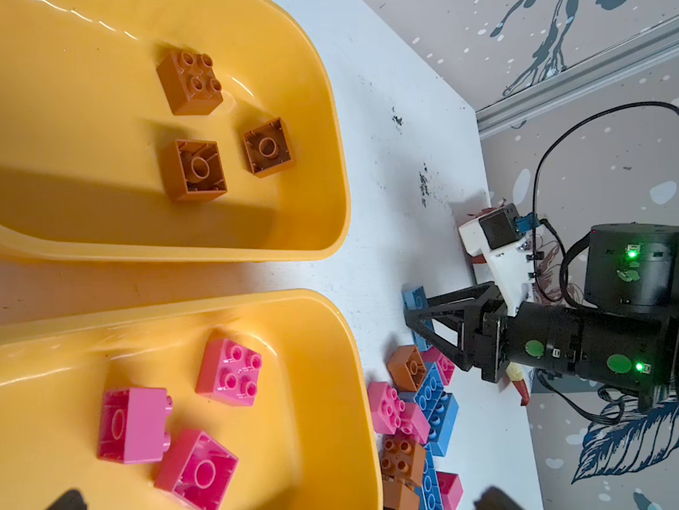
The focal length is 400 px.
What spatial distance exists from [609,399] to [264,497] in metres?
0.669

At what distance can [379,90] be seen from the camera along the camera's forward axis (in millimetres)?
530

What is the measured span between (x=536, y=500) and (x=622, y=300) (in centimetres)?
49.3

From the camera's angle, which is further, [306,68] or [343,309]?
[343,309]

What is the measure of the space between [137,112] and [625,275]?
365 mm

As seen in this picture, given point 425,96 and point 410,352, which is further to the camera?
point 425,96

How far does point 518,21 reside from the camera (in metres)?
0.674

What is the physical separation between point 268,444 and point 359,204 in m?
0.252

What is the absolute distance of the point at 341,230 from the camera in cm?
28.2

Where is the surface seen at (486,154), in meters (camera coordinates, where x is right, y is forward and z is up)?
(0.295, 0.899, 0.191)

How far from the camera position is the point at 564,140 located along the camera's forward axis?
32.10 inches

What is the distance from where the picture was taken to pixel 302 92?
31.2 cm

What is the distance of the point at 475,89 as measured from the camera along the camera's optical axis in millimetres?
806

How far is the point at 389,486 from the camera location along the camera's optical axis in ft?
1.111

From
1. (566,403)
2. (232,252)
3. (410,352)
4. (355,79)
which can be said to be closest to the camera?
(232,252)

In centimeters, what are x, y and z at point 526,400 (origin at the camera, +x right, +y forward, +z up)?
(26.9, 62.7, -20.3)

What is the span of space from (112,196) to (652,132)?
826 millimetres

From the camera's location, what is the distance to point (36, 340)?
0.122 metres

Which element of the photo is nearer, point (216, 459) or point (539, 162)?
point (216, 459)

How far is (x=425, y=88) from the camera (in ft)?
2.198

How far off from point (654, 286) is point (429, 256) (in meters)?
0.247

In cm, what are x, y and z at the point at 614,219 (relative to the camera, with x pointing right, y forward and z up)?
(44.9, 75.0, 5.1)

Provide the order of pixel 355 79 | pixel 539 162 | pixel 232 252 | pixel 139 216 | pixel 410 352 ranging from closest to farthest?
pixel 232 252 < pixel 139 216 < pixel 410 352 < pixel 355 79 < pixel 539 162
